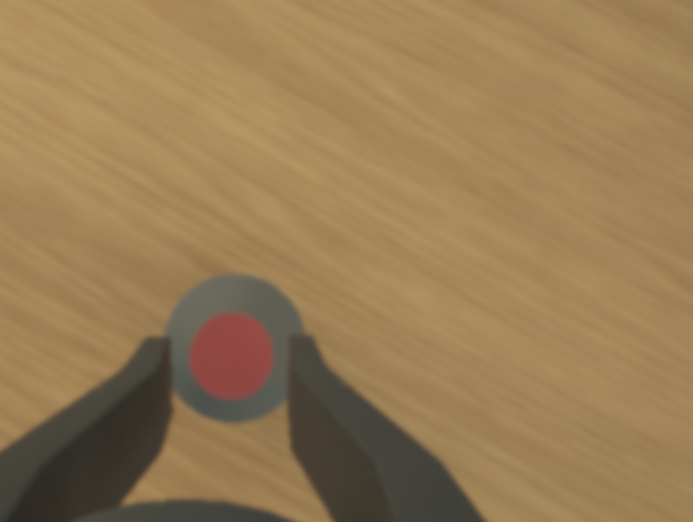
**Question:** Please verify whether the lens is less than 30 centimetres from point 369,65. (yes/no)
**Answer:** No

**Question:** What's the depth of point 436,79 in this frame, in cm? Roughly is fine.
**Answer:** Its depth is about 41 centimetres.

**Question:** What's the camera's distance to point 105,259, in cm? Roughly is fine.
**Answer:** The depth is 36 centimetres.

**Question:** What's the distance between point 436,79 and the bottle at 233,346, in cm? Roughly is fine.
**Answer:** It's about 29 centimetres.

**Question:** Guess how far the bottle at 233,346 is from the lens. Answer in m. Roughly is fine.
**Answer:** Estimated at 0.20 metres.

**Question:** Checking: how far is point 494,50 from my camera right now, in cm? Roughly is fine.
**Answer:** 42 centimetres.

